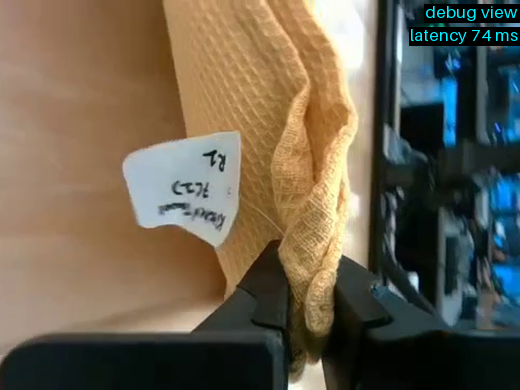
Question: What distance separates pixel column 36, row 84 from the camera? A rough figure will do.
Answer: About 0.16 m.

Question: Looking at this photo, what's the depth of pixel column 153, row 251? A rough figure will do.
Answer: About 0.22 m.

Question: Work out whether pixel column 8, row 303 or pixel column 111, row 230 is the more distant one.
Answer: Pixel column 111, row 230.

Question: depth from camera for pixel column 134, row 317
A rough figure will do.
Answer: About 0.21 m.

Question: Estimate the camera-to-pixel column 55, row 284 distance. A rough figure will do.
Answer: About 0.17 m.

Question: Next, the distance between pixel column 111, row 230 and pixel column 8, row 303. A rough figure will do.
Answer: About 0.06 m.

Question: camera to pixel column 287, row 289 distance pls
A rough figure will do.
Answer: About 0.07 m.

